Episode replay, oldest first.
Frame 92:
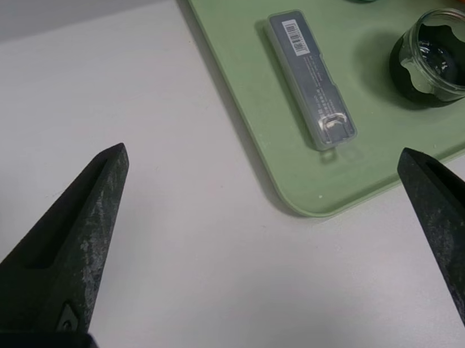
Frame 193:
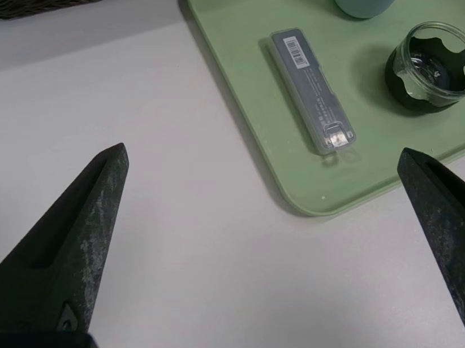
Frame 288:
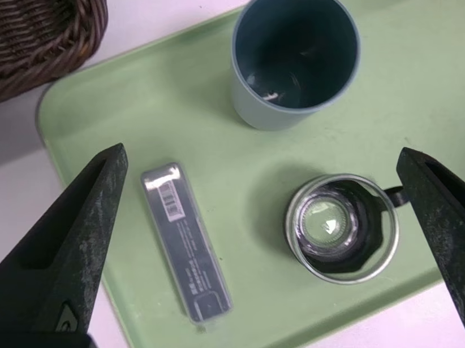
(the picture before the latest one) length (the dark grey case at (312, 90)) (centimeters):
12.5
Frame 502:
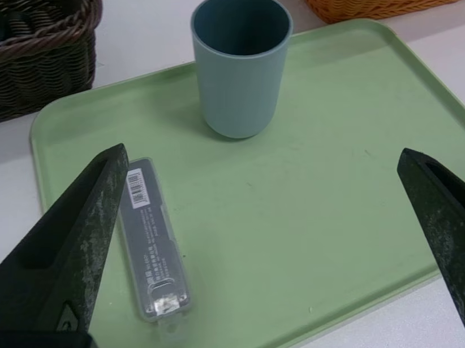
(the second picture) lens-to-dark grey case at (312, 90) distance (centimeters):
32.7
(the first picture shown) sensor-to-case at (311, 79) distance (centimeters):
30.3
